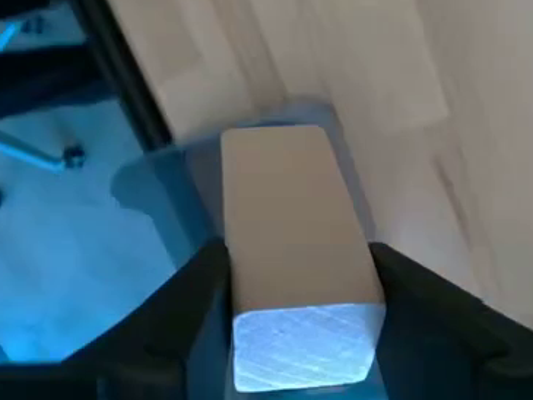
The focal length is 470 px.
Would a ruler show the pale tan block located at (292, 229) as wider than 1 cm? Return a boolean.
True

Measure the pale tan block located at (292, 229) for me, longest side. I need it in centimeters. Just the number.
6.6

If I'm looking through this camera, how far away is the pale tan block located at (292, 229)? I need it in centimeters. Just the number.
9.9

